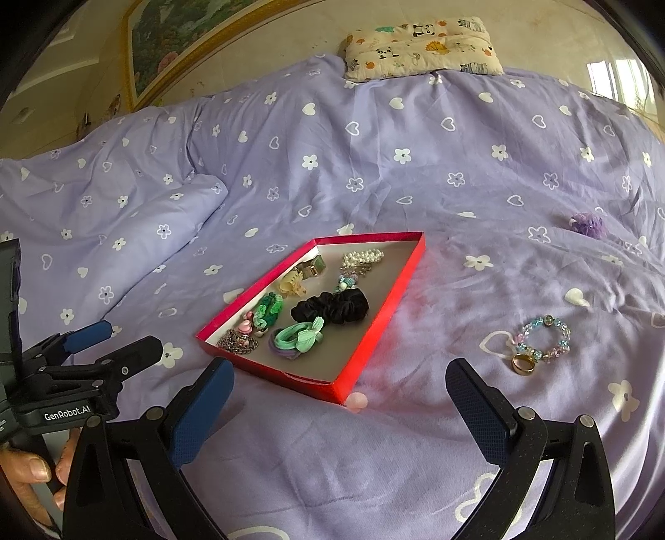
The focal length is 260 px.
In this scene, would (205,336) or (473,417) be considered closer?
(473,417)

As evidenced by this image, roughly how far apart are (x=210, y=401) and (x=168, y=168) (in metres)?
1.031

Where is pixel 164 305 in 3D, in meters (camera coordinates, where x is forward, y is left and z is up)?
(0.407, 0.331, -0.038)

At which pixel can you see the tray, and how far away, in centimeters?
(387, 316), 24.6 centimeters

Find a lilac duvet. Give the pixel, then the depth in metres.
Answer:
(416, 200), 0.503 metres

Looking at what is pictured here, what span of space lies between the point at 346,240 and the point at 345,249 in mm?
19

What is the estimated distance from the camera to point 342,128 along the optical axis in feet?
1.825

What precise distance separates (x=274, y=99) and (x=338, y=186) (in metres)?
0.343

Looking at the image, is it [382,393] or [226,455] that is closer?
[226,455]

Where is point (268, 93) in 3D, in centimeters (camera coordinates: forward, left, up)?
(58.3, 20.5, 57.2)

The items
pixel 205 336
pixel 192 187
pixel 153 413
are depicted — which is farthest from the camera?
pixel 192 187

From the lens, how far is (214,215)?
2.451 ft

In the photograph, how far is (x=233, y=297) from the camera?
38.2 cm

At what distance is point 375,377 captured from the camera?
0.664ft

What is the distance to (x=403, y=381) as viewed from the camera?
0.189 metres

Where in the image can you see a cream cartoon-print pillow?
(420, 48)

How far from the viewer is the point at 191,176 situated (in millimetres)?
806

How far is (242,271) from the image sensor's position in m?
0.452

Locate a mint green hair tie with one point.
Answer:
(299,337)

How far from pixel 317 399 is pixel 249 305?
0.739ft

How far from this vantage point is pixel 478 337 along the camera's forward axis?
0.211m

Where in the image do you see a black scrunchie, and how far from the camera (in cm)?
[333, 308], 27.2 cm
